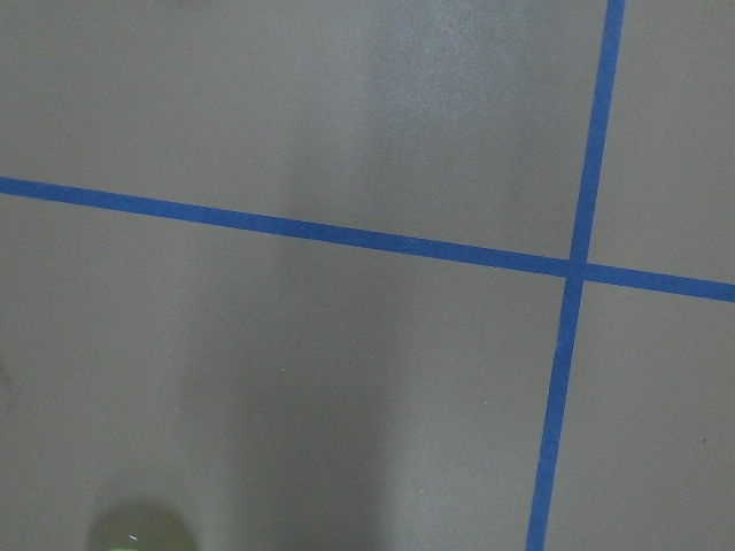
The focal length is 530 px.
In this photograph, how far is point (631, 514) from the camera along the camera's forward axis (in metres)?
0.299

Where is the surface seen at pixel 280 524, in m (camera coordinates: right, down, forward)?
(-0.051, 0.146, 0.309)

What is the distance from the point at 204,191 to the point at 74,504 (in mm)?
203

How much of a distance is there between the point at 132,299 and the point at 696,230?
1.083ft

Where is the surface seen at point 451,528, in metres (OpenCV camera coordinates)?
(0.048, 0.147, 0.304)

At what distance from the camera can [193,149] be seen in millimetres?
316

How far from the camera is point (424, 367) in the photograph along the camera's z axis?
0.307 meters

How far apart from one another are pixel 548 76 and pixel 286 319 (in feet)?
0.682

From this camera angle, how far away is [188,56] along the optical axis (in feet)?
1.043

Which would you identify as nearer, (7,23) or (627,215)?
(627,215)

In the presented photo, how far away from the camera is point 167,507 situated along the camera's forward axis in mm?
312

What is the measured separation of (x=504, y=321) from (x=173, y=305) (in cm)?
19.4

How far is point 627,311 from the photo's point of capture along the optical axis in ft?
0.989

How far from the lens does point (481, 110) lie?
30.8 cm

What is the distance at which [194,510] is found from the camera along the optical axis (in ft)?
1.021

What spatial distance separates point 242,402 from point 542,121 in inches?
9.43

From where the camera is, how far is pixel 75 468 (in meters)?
0.315

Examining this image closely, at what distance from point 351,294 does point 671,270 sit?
183 mm

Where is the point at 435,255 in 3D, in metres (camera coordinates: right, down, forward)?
(0.040, -0.011, 0.308)
